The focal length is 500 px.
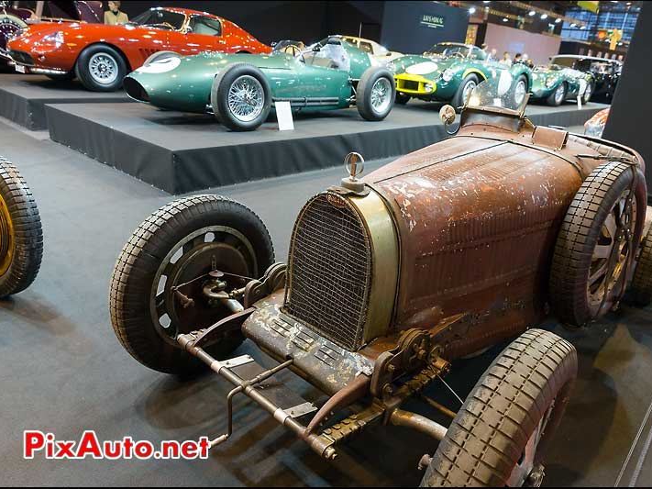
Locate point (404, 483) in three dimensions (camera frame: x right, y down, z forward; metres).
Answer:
(0.32, 0.95, 1.98)

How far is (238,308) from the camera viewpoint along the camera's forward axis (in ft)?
7.75

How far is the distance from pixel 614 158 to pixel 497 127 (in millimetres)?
687

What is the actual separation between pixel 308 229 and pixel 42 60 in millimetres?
7087

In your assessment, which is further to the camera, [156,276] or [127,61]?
[127,61]

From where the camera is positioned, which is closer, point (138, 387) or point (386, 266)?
point (386, 266)

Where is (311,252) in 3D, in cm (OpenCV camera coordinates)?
(-6, 3, 209)

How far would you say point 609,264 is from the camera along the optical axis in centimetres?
283

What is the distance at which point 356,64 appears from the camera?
23.5 ft

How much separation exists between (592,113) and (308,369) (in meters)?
10.4

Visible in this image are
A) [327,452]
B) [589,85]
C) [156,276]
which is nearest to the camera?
[327,452]

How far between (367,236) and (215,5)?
19.8 ft

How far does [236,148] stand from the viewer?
5.12 m

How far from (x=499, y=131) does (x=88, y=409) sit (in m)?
2.69

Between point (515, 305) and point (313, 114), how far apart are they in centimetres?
558

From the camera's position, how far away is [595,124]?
6427 millimetres

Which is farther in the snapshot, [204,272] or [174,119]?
[174,119]

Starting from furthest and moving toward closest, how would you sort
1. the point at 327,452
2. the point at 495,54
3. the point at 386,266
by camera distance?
the point at 495,54, the point at 386,266, the point at 327,452

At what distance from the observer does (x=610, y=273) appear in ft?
9.46

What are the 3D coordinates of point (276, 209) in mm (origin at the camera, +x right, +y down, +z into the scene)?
(-463, -326, 4669)

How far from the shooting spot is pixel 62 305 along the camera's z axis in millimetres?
2987

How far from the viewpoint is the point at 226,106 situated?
5.48 metres

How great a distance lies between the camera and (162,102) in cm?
569
